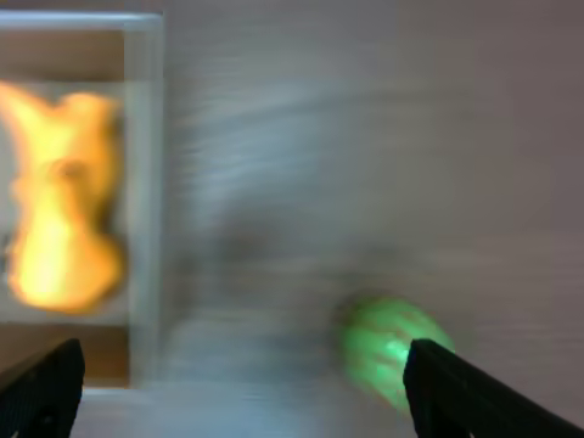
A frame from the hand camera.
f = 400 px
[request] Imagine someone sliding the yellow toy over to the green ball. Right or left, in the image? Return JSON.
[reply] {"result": "right"}
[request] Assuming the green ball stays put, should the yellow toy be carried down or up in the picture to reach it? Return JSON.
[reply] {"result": "down"}
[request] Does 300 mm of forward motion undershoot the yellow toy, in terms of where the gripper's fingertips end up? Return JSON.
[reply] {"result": false}
